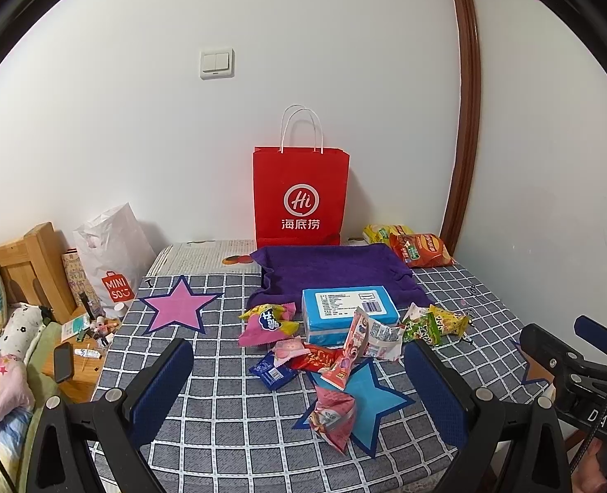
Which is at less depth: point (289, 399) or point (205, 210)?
Point (289, 399)
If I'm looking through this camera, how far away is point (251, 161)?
652 mm
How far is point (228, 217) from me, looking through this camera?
711 mm
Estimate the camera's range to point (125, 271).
556 mm
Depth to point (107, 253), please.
508 mm
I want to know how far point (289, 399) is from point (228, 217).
546 mm
